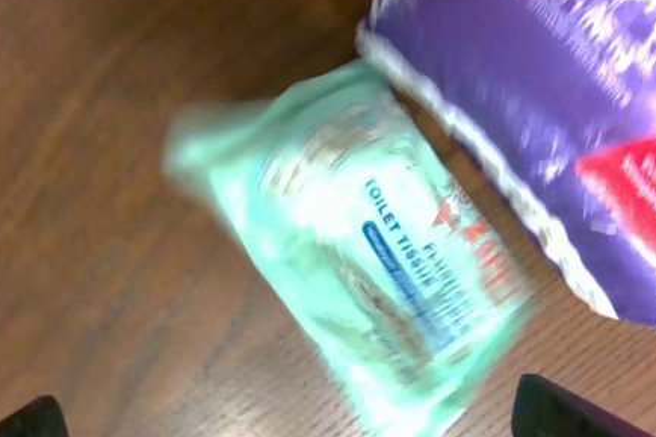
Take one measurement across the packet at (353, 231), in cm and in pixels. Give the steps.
Actual size ≈ 13.1 cm
Opposite edges: (257, 102), (472, 391)
Apparent size = sqrt((472 - 257)^2 + (391 - 102)^2) = 360 px
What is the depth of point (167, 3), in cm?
17.4
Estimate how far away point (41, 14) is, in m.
0.175
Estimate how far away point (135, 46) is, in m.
0.177
